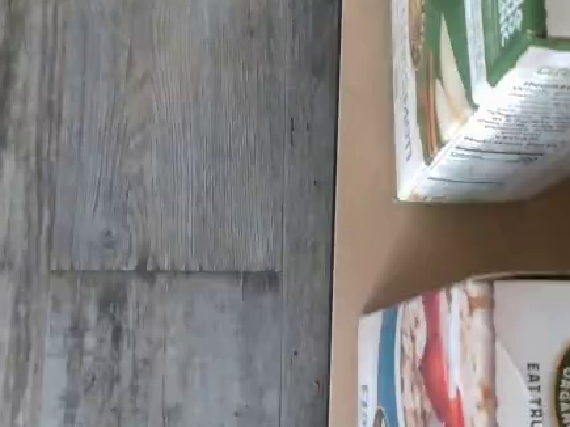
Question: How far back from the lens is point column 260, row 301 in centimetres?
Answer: 45 cm

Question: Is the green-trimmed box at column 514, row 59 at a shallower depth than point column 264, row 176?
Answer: Yes

